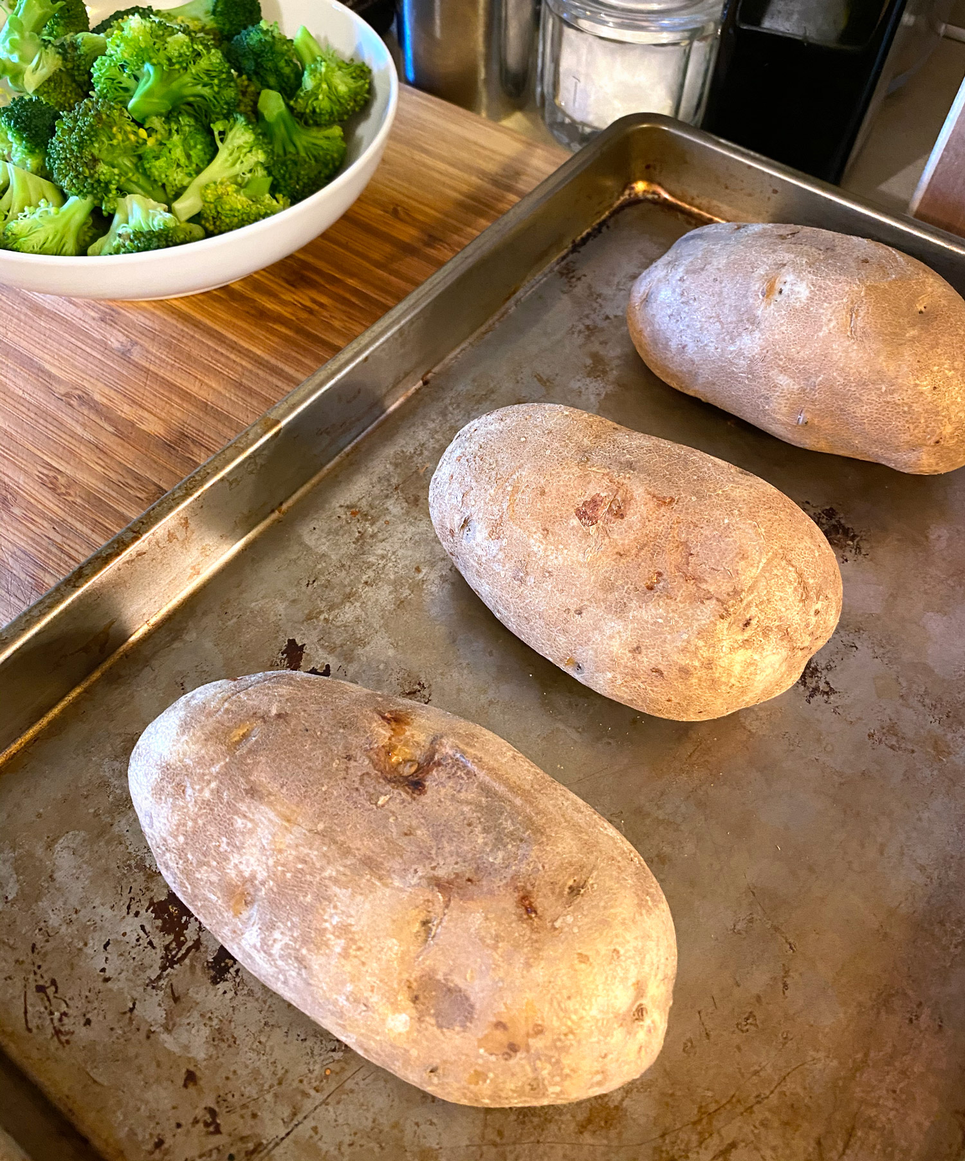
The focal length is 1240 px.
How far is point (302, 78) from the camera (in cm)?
43.4
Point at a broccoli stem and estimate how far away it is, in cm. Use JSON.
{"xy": [220, 167], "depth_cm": 41.2}
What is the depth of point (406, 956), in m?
0.28
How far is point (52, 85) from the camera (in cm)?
41.4
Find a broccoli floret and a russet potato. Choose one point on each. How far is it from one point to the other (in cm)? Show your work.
Broccoli floret: at (164, 71), depth ≈ 40.2 cm
Russet potato: at (412, 886), depth ≈ 28.3 cm
Offset across the image ≈ 25.0 cm
Depth offset = 40.2 − 28.3 = 11.9 cm
Distance = √(offset across the image² + depth offset²) = √(25.0² + 11.9²) = 27.7 cm
